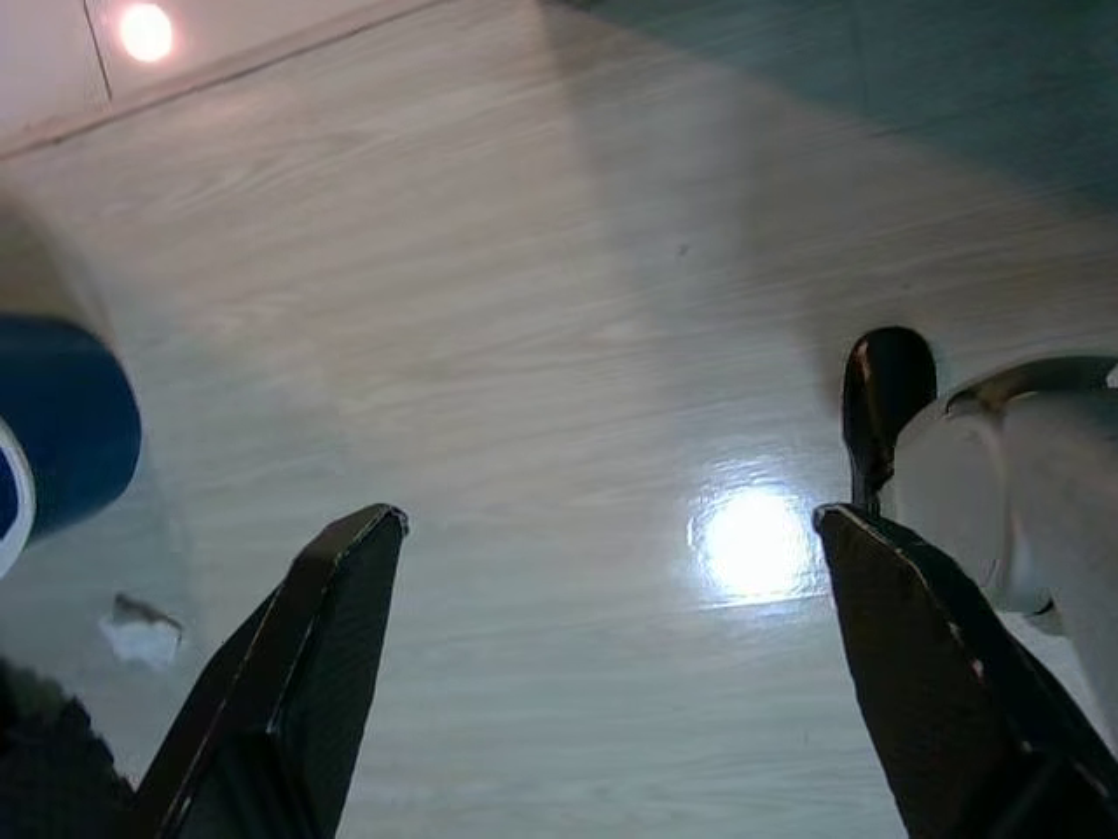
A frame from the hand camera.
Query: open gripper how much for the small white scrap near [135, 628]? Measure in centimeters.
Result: 8.6 cm.
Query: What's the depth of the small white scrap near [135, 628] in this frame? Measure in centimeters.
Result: 76.4 cm.
